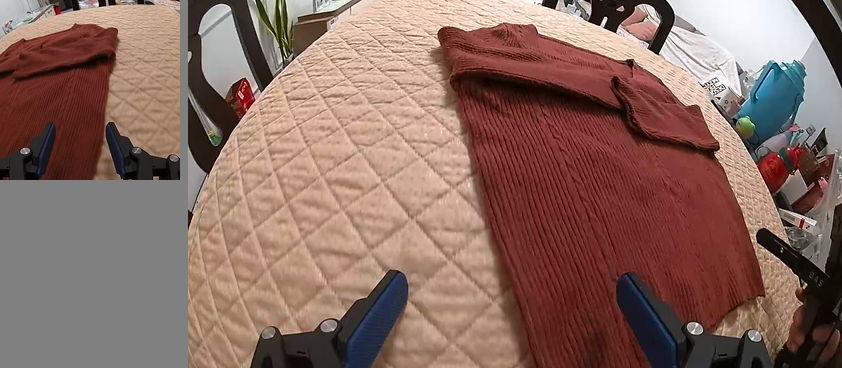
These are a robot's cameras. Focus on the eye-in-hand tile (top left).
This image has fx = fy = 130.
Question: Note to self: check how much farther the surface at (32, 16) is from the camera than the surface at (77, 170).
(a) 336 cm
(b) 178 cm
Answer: b

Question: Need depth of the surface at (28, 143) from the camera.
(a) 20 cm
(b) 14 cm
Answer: b

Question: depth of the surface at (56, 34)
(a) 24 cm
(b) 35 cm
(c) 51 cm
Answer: b

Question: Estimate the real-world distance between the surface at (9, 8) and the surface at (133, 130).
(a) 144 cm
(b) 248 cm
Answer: b

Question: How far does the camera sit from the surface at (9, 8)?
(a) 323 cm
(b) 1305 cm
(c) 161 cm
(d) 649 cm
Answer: c

